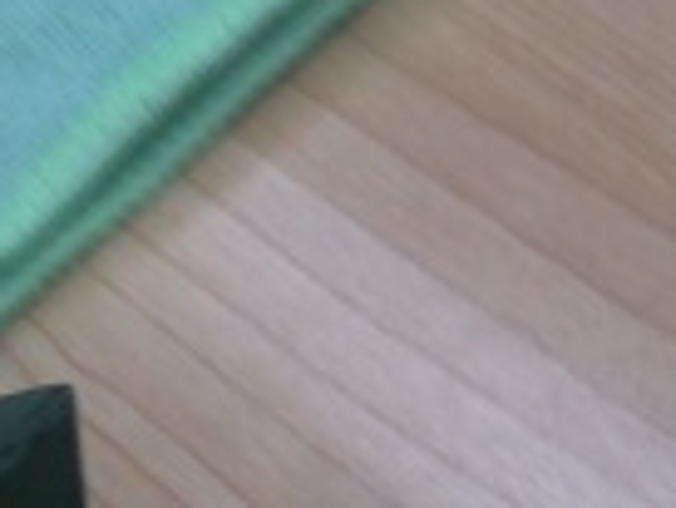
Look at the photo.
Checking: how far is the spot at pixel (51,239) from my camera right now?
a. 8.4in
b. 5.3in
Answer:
b
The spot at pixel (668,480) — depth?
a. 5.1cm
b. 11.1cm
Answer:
b
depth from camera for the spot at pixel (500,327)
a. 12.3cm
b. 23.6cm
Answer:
a
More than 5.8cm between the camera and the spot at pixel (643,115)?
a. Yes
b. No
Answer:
a
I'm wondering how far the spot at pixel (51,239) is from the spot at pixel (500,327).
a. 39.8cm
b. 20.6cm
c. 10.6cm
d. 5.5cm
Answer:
d
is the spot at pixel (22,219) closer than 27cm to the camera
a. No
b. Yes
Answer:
b
